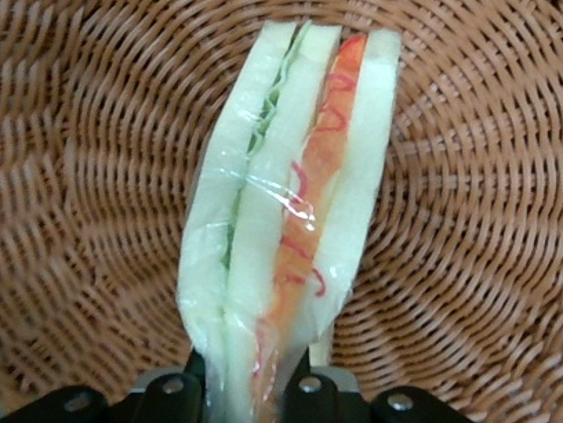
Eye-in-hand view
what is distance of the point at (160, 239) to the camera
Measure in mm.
approx. 233 millimetres

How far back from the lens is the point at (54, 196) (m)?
approx. 0.24 metres

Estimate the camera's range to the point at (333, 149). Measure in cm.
approx. 14 centimetres

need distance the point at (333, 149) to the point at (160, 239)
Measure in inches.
approx. 5 inches

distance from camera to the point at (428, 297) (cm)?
approx. 22 centimetres

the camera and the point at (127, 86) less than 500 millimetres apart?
yes

